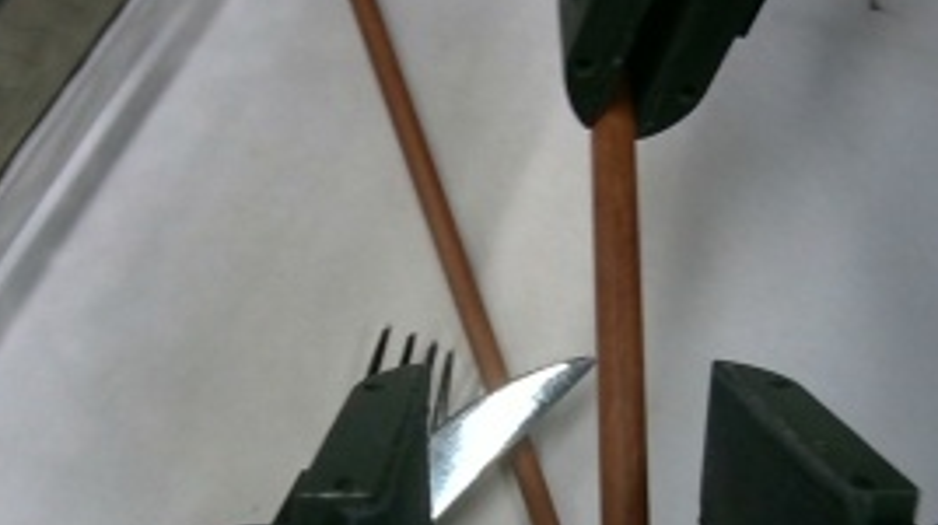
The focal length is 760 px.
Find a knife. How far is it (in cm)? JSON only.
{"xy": [512, 418], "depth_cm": 16.2}
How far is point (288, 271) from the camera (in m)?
0.18
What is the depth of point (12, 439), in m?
0.17
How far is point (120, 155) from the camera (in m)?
0.19
